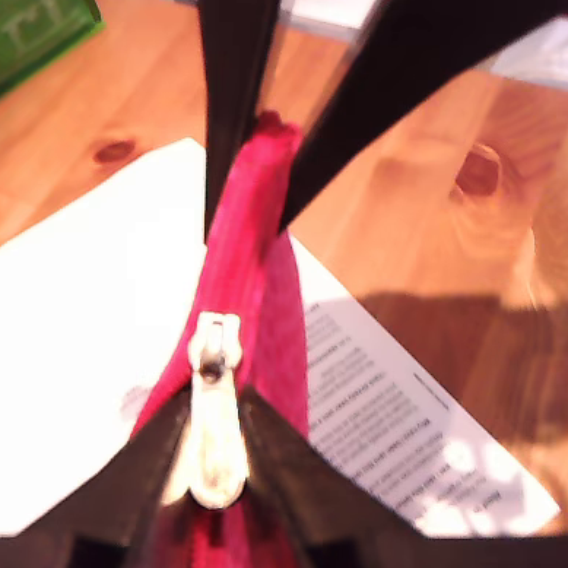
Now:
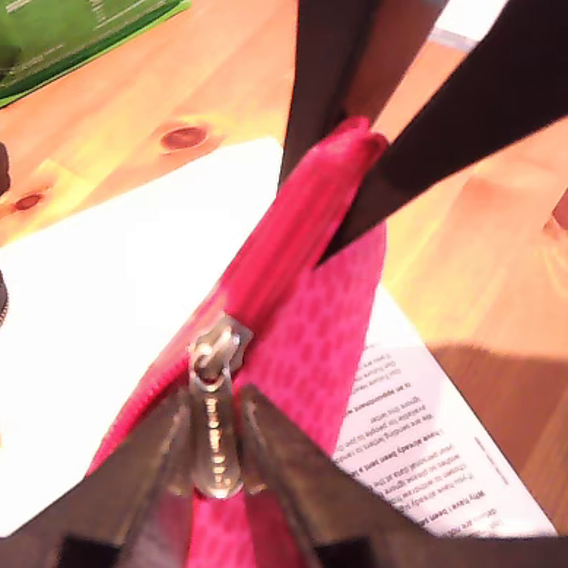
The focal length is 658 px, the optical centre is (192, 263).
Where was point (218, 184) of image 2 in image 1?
[152, 191]
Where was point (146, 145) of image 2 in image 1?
[79, 162]
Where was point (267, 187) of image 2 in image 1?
[196, 185]
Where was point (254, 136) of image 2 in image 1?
[175, 140]
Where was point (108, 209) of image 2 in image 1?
[50, 227]
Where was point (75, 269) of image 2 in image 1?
[25, 288]
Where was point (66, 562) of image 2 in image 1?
on the gripper
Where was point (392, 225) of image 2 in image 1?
[316, 209]
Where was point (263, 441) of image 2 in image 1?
on the gripper
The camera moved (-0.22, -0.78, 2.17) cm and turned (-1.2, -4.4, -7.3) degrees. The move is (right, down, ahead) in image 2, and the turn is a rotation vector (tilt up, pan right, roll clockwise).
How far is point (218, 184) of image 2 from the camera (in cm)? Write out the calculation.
In image 1: (152, 191)
Lens distortion: small
Without the rotation = (152, 191) rotated by (1.2, 4.4, 7.3) degrees = (213, 176)
Parallax in y = 176 - 184 = -8 px, too small to triangulate
Estimated depth ≈ 40.4 cm
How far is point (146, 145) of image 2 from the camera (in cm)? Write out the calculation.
In image 1: (79, 162)
Lens distortion: small
Without the rotation = (79, 162) rotated by (1.2, 4.4, 7.3) degrees = (144, 139)
Parallax in y = 139 - 145 = -6 px, too small to triangulate
Estimated depth ≈ 43.3 cm
